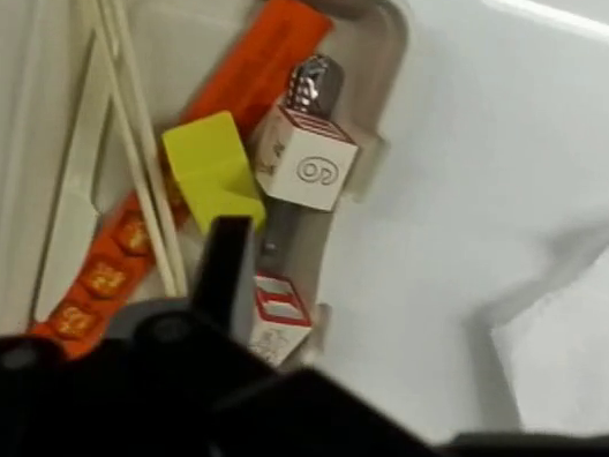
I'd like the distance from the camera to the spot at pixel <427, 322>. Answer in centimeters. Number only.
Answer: 42.5
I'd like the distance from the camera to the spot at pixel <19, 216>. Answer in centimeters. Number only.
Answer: 36.1
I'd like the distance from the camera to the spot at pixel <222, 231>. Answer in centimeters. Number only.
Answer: 14.8
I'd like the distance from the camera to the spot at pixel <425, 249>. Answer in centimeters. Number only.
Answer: 40.3
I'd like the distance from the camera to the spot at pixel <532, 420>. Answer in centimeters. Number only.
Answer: 46.1
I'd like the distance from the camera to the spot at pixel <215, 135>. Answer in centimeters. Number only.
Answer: 33.5
